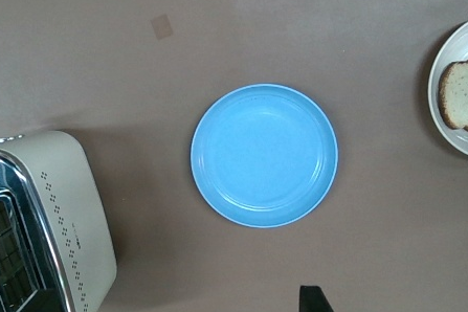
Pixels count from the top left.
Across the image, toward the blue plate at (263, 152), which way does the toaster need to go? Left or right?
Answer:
right
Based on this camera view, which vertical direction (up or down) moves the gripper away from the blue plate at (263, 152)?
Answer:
down
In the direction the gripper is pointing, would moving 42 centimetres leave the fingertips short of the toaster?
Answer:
nope
